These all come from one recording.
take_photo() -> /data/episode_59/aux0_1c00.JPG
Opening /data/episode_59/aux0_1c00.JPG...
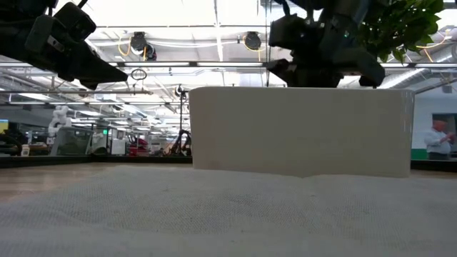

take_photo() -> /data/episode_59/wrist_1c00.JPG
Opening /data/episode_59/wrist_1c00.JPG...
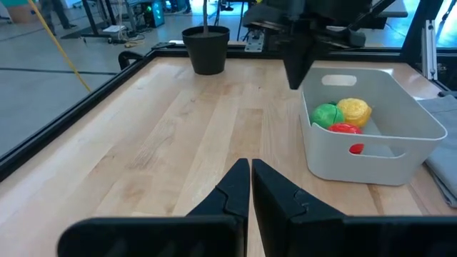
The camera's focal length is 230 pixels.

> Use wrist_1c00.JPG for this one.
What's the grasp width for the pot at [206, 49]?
Probably around 10.0 cm.
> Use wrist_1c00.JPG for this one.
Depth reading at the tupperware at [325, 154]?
Depth: 27.1 cm.
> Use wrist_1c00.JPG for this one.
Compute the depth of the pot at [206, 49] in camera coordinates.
54.7 cm, roughly.
